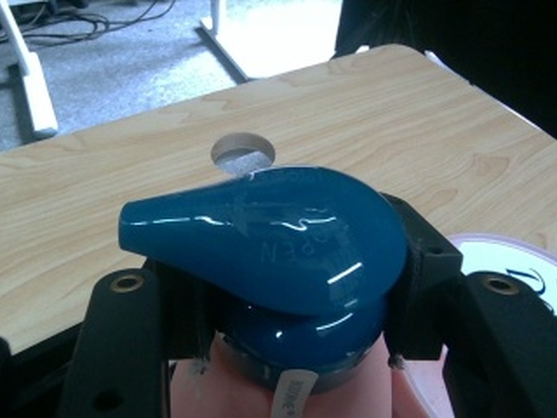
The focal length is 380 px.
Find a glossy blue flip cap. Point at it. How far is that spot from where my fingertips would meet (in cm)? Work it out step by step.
Where the fingertips would meet: at (288, 234), depth ≈ 11.4 cm
Glossy blue flip cap: at (288, 234), depth ≈ 6.9 cm
Ahead = object depth - fingertip depth = 6.9 - 11.4 = -4.5 cm
Right of the fingertips ≈ -0.4 cm
Down from the fingertips ≈ -0.3 cm
Total distance = √(ahead² + right² + down²) = √((-4.5)² + (-0.4)² + (-0.3)²) = 4.5 cm
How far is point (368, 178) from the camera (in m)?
0.285
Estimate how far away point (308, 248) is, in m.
0.068
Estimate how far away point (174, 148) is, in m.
0.297
